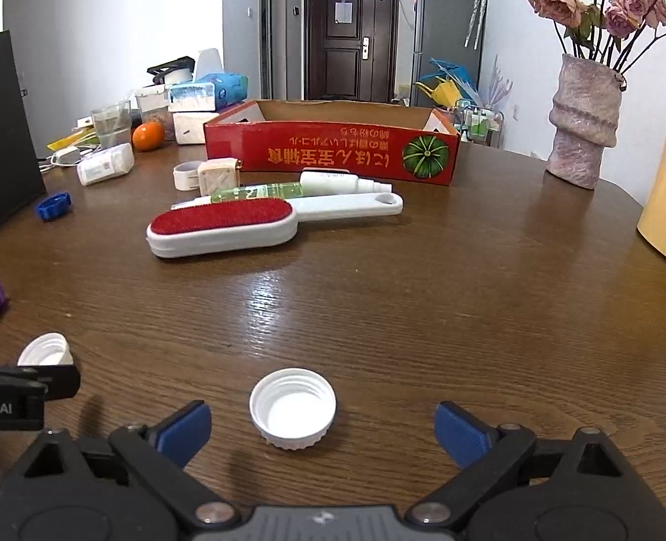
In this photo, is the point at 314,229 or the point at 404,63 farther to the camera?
the point at 404,63

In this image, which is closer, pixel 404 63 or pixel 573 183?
pixel 573 183

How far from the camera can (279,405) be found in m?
0.171

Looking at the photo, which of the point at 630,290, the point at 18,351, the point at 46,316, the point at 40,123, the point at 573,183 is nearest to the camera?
the point at 18,351

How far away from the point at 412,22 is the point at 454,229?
4.692 meters

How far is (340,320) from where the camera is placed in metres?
0.237

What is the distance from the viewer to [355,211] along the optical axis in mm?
337

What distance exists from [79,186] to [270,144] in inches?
13.22

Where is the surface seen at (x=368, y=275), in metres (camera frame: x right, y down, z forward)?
(0.027, 0.003, 0.280)

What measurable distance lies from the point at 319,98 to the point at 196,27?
8.063 ft

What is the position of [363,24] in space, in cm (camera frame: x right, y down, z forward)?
(40.0, -316.5, 392.3)

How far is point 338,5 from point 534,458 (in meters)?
5.109

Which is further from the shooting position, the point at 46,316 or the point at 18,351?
the point at 46,316

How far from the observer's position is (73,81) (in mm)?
2632

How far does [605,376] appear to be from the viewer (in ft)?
0.644

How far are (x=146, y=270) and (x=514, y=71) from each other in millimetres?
2156

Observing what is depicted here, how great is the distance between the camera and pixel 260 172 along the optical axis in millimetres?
475

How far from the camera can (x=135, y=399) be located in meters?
0.176

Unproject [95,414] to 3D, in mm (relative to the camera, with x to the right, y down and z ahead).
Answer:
(-135, 77, 165)

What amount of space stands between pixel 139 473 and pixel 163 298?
21.2 cm

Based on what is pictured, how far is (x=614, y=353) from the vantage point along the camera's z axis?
0.214m

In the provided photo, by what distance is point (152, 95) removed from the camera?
2.025ft

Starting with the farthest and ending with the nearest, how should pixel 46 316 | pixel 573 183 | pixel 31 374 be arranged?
pixel 573 183
pixel 46 316
pixel 31 374
